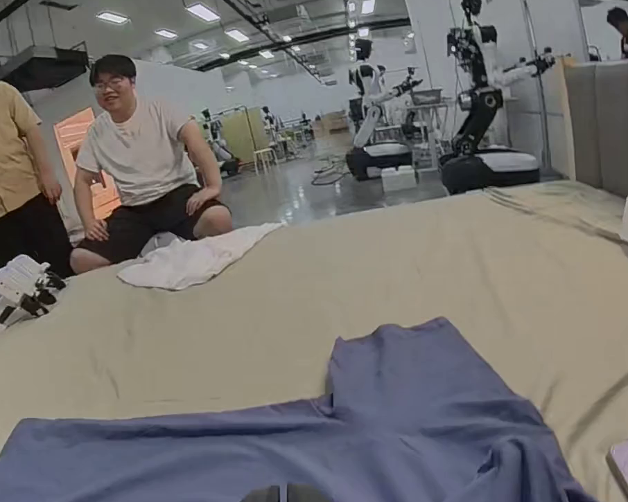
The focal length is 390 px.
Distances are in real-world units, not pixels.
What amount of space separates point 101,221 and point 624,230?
70.85 inches

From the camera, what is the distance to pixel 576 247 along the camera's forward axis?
63.0 cm

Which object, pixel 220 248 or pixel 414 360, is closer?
pixel 414 360

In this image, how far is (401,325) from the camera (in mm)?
521

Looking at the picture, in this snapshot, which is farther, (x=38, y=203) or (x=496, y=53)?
(x=496, y=53)

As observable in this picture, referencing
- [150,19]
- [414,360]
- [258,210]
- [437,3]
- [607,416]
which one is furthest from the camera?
[150,19]

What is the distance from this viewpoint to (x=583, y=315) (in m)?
0.443

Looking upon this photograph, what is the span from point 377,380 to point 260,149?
6914mm

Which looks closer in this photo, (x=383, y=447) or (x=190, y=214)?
(x=383, y=447)

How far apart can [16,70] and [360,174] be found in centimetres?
606.0

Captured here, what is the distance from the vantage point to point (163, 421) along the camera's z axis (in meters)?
0.401

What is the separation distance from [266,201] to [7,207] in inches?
123.31

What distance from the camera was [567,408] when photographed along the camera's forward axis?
0.313m

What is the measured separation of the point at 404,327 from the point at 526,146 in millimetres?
3870

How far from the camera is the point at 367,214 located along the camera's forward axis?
1089mm

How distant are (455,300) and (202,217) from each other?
46.02 inches

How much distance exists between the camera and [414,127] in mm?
4387

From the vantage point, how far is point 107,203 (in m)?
1.726

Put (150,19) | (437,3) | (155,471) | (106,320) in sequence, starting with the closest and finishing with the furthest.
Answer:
(155,471) < (106,320) < (437,3) < (150,19)

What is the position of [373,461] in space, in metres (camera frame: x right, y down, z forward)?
(0.054, 0.179, 0.304)

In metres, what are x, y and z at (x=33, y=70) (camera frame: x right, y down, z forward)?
(-4.699, -3.379, 5.303)

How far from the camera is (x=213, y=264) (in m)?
0.933

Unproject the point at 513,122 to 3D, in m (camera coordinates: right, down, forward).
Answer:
(2.090, -1.416, 3.740)
